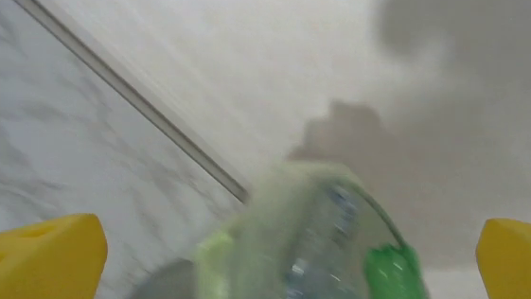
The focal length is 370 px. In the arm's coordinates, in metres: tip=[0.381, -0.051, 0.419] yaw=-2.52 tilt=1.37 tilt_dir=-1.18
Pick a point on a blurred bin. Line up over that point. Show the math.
Blurred bin: at (260, 274)
Going straight down, the gripper lands: below the image
Gap right in the image ≈ 0.111 m
Gap up in the image ≈ 0.052 m
Image right, in the arm's axes = (cos(yaw), sin(yaw)) = (cos(-2.52), sin(-2.52)) = (-0.813, -0.582)
Image up, in the arm's axes = (-sin(yaw), cos(yaw)) = (0.582, -0.813)
Move = gap right × image right + gap up × image up = 0.111 × (-0.813, -0.582) + 0.052 × (0.582, -0.813) = (-0.060, -0.107) m
Goal = tip + move = (0.381, -0.051) + (-0.060, -0.107) = (0.321, -0.158) m
Length of the move = √((-0.060)² + (-0.107)²) = 0.123 m
Lined up before the move (within 0.02 m)? 0.123 ≥ 0.02, so no
